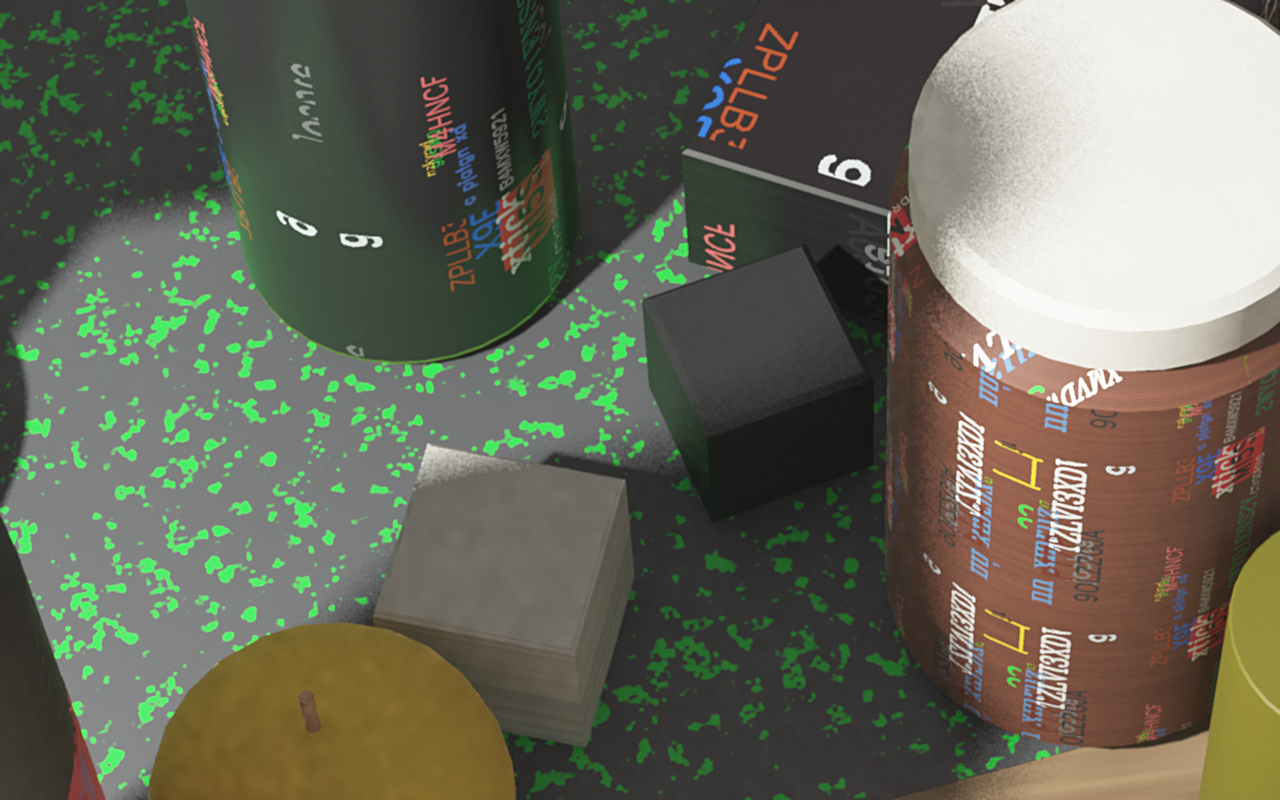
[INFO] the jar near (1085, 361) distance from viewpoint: 60.0 cm
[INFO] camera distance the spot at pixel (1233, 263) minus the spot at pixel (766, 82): -14.7 cm
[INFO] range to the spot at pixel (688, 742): 70.9 cm
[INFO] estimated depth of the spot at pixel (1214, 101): 61.1 cm
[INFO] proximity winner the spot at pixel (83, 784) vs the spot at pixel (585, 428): the spot at pixel (83, 784)
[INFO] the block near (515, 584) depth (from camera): 68.7 cm
